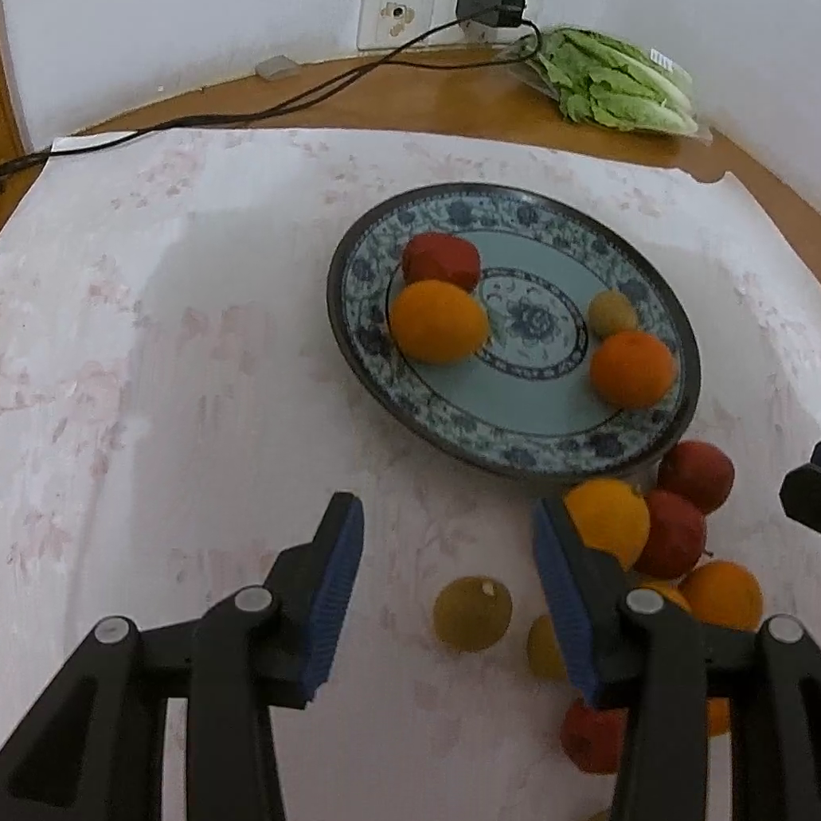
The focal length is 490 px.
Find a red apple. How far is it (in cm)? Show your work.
Location: (440, 259)
Edges: (402, 256), (480, 265)
Span in the image = sqrt((480 - 402)^2 + (265 - 256)^2) = 79 px
True span ≈ 3.4 cm
Depth = focal length * true span / span in the image = 490 * 3.4 / 79 = 21.1 cm
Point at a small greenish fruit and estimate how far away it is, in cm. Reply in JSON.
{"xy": [612, 313], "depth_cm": 21.9}
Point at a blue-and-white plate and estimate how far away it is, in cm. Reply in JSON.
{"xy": [529, 399], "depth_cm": 19.8}
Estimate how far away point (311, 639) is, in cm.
7.3
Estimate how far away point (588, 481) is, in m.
0.154
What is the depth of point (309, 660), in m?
0.070
